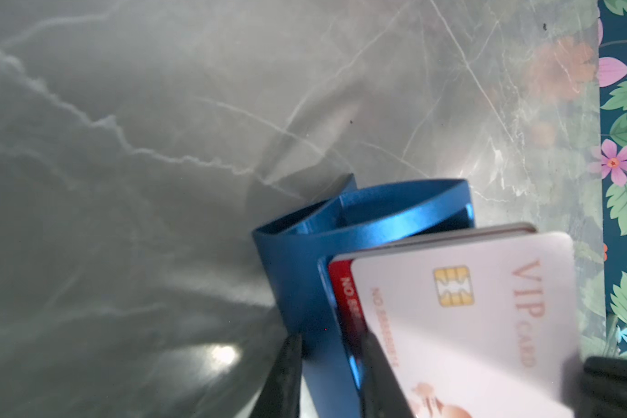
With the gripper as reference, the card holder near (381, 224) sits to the right.
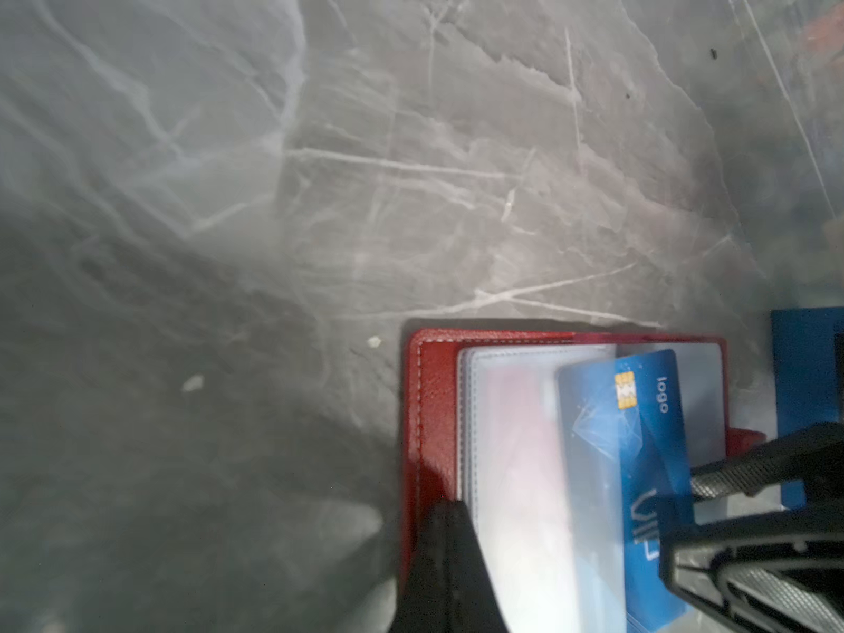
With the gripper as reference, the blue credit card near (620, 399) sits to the right.
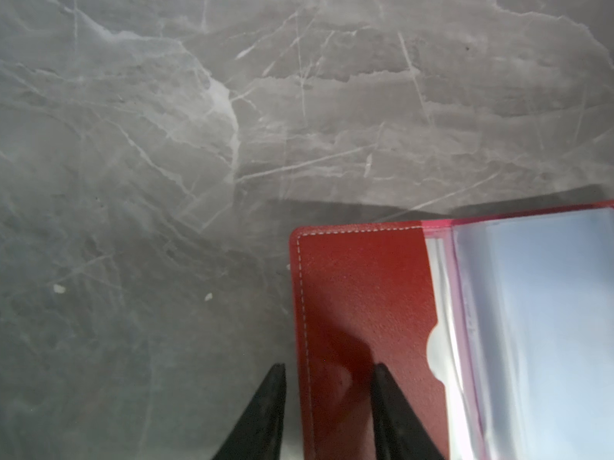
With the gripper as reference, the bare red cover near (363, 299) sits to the right.
